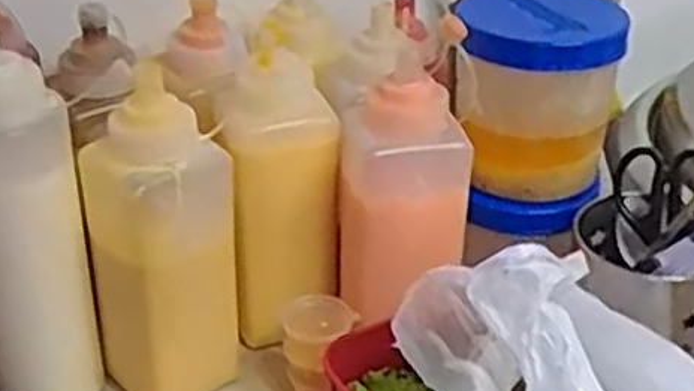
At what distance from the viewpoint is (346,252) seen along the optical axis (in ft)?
2.351

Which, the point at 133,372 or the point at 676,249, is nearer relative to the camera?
the point at 676,249

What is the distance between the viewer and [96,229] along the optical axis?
1.987ft

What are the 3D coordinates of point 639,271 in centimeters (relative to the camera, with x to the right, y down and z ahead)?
(18.3, 4.8, 61.1)

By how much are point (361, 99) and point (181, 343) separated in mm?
211

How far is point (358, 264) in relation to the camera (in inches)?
28.23

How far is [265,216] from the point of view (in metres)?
0.680

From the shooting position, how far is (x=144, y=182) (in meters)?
0.595

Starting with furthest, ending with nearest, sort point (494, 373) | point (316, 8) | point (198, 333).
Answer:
point (316, 8), point (198, 333), point (494, 373)

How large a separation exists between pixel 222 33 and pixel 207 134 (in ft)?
0.356

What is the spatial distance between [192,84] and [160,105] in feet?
0.304

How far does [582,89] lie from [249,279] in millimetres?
269

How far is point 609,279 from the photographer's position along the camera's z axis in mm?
604

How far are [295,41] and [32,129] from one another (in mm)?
251

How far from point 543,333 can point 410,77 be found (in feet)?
0.649

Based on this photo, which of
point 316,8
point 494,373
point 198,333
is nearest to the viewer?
point 494,373

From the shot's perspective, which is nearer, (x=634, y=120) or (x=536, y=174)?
(x=536, y=174)

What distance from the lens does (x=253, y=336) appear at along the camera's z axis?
73.3 centimetres

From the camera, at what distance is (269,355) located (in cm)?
74.5

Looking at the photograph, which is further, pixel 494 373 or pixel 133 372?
pixel 133 372

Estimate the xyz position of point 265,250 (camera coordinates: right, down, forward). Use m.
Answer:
(-0.058, 0.039, 0.690)

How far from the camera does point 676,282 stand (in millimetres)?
596

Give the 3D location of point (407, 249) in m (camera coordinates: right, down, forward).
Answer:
(0.043, 0.038, 0.692)
